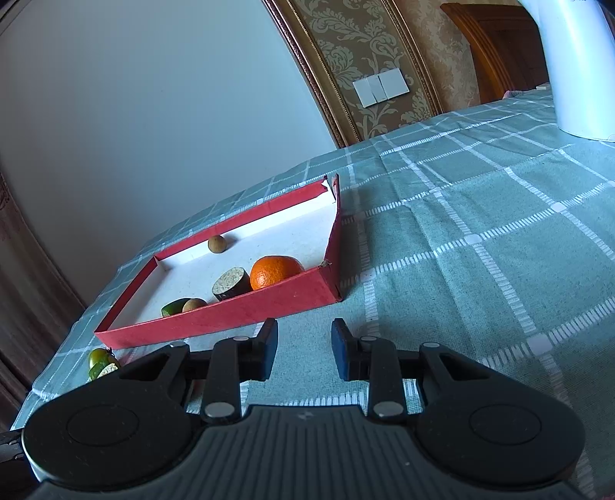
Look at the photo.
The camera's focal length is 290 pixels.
Query: How long is the orange located at <270, 269>, measured along its longest visible side, in centimeters? Return JSON.
Result: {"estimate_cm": 3.8}
Query: When you look at this picture and think about how far things are from the camera, which would you say is nearer, the small brown fruit located at <216, 244> or the orange located at <270, 269>? Return JSON.
Result: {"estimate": "orange"}
Query: Please tell me the depth of the red box located at <300, 221> as seen from the camera. (Unit: centimeters) Return JSON.
Result: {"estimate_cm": 35.5}
